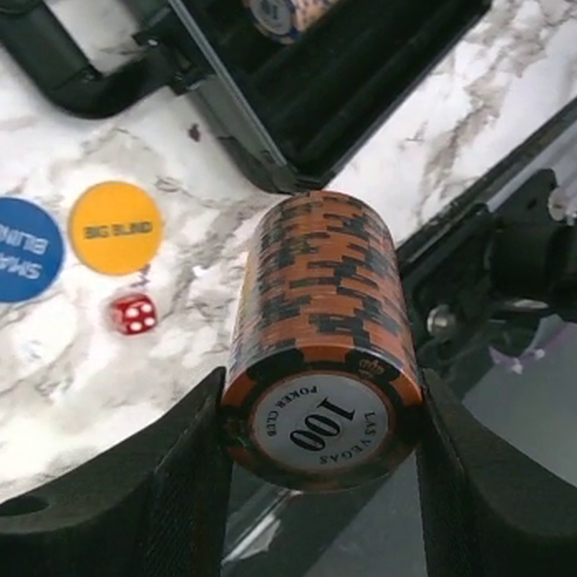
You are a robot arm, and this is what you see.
The actual distance between the yellow disc @ <115, 221> and the blue disc @ <5, 251> is close to 54 mm.
To grasp the yellow disc @ <115, 221>, the gripper must open about 46 mm.
The distance from the camera to the yellow disc @ <115, 221> is 330 mm.
